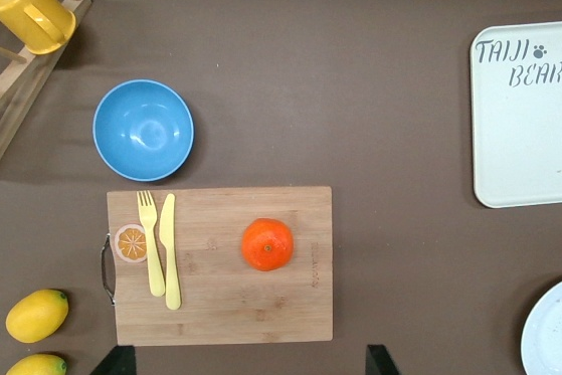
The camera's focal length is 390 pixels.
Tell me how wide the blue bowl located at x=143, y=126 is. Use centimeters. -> 13.5 centimetres
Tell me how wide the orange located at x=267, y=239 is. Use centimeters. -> 7.0 centimetres
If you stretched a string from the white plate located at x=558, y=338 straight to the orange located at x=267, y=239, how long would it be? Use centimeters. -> 49.8 centimetres
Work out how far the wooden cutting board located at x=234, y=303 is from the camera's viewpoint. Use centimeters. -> 58.7 centimetres
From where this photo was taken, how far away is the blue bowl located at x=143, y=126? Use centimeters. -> 55.7 centimetres
